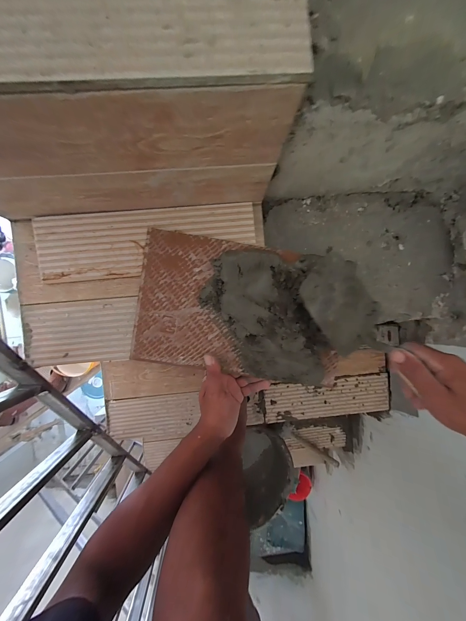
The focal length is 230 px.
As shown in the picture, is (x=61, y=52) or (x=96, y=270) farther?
(x=96, y=270)

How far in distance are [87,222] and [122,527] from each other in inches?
17.44

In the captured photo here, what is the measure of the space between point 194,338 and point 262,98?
0.29 meters

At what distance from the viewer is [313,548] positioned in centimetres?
151.3

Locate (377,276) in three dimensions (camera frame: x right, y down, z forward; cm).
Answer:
(26.7, -6.3, 43.0)

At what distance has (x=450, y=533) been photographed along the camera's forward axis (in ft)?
1.96

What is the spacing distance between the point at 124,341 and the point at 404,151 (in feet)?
1.57

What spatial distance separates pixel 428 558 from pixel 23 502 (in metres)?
1.00

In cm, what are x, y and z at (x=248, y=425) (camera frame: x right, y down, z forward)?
(4.2, 30.0, 61.0)

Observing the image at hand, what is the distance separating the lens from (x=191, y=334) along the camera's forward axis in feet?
1.21

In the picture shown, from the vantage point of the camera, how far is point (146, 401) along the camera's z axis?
0.60 m

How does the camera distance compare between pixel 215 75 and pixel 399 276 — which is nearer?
pixel 215 75

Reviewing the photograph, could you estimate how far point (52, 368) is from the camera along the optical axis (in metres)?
1.30

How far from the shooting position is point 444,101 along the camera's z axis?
0.23 m

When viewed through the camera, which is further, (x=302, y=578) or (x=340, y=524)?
(x=302, y=578)

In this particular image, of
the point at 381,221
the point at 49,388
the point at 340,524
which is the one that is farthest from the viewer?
the point at 340,524

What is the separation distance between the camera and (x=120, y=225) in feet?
1.20

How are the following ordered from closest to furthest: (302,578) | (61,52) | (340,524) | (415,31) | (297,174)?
(61,52) < (415,31) < (297,174) < (340,524) < (302,578)

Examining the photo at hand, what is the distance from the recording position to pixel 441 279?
0.44 metres

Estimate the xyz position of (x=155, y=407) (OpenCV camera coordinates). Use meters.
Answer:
(-0.199, 0.252, 0.602)

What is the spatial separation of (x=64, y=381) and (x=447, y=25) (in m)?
1.83

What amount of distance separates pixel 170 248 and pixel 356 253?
0.33 metres

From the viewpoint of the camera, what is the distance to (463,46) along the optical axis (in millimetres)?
204
